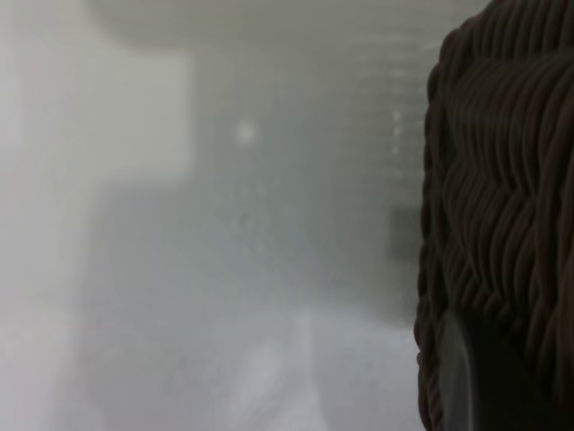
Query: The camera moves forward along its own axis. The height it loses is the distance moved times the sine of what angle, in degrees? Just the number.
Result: 75
